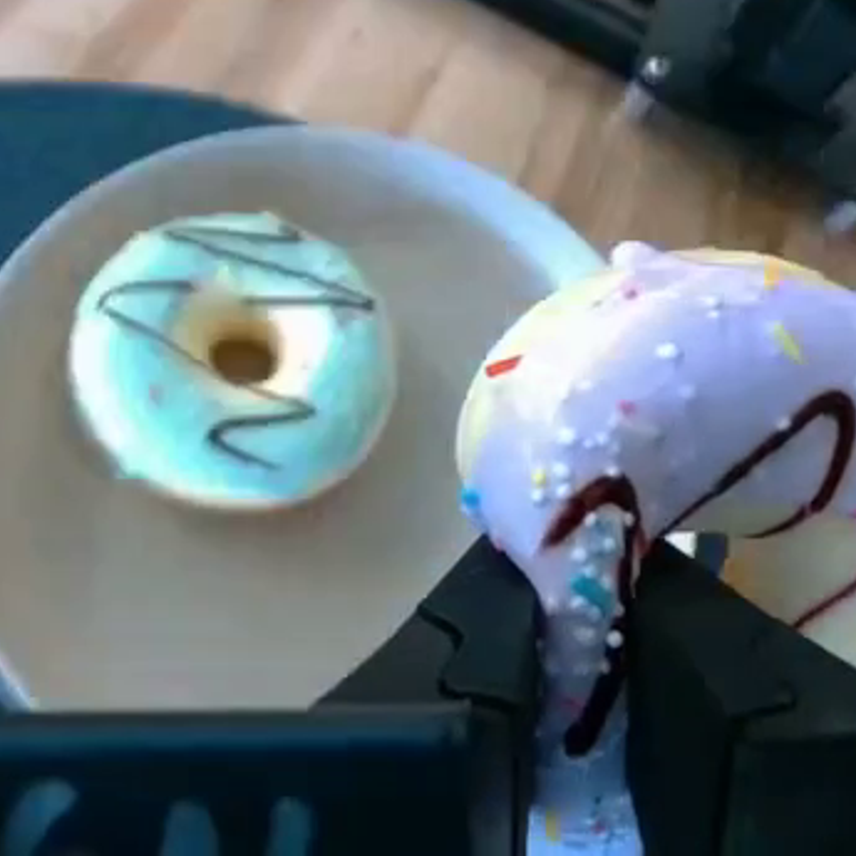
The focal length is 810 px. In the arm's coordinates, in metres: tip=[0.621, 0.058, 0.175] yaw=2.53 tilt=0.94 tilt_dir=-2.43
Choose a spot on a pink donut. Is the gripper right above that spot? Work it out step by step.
Pink donut: at (755, 499)
Going straight down, the gripper lands at: (586, 556)
Error right in the image ≈ 0.014 m
Error up in the image ≈ 0.001 m
Image right, in the arm's axes = (cos(yaw), sin(yaw)) = (cos(2.53), sin(2.53)) = (-0.819, 0.574)
Image up, in the arm's axes = (-sin(yaw), cos(yaw)) = (-0.574, -0.819)
Move = error right × image right + error up × image up = 0.014 × (-0.819, 0.574) + 0.001 × (-0.574, -0.819) = (-0.012, 0.007) m
Target = tip + move = (0.621, 0.058) + (-0.012, 0.007) = (0.609, 0.065) m
Length of the move = √((-0.012)² + 0.007²) = 0.014 m
Lined up (within 0.02 m)? 0.014 < 0.02, so yes
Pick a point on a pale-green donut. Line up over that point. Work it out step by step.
Pale-green donut: at (231, 358)
Going straight down, the gripper lands at: (586, 556)
Error right in the image ≈ -0.059 m
Error up in the image ≈ 0.087 m
Image right, in the arm's axes = (cos(yaw), sin(yaw)) = (cos(2.53), sin(2.53)) = (-0.819, 0.574)
Image up, in the arm's axes = (-sin(yaw), cos(yaw)) = (-0.574, -0.819)
Move = error right × image right + error up × image up = -0.059 × (-0.819, 0.574) + 0.087 × (-0.574, -0.819) = (-0.002, -0.105) m
Target = tip + move = (0.621, 0.058) + (-0.002, -0.105) = (0.619, -0.047) m
Length of the move = √((-0.002)² + (-0.105)²) = 0.105 m
Lined up before the move (within 0.02 m)? 0.105 ≥ 0.02, so no
